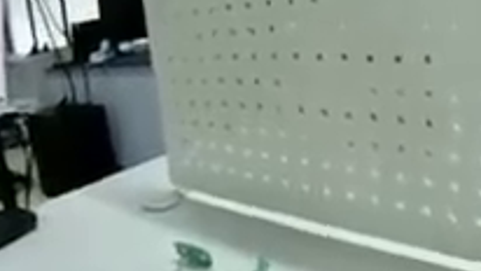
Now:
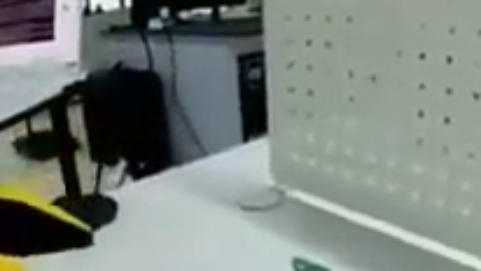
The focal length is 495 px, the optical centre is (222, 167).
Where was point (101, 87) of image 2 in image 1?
[49, 122]
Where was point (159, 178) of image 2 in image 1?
[78, 193]
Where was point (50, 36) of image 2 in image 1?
out of view
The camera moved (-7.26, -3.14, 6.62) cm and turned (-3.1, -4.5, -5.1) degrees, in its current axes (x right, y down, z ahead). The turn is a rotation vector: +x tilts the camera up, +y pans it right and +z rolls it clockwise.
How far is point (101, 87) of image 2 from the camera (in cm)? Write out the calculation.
In image 1: (49, 122)
Lens distortion: too large to triangulate
Estimated depth ≈ 266.3 cm
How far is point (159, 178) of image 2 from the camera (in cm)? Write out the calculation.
In image 1: (78, 193)
Lens distortion: too large to triangulate
Estimated depth ≈ 64.5 cm
